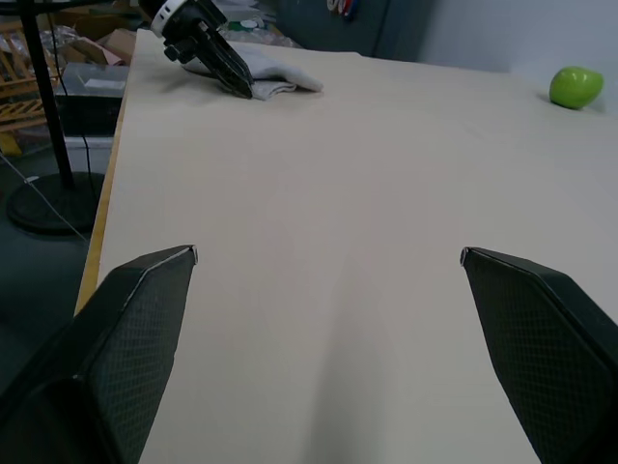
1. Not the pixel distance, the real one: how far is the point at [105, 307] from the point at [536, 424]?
Best guess: 8.0 cm.
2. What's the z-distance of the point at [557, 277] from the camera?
Somewhere near 7.3 cm.
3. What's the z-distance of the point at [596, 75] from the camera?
The point at [596, 75] sits about 58.5 cm away.
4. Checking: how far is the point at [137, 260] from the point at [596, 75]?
About 73.7 cm, straight-line.
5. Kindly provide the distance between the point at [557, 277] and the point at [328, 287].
Looks like 12.7 cm.
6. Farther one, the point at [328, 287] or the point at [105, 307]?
The point at [328, 287] sits farther back.
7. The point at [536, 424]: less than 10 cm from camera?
Yes
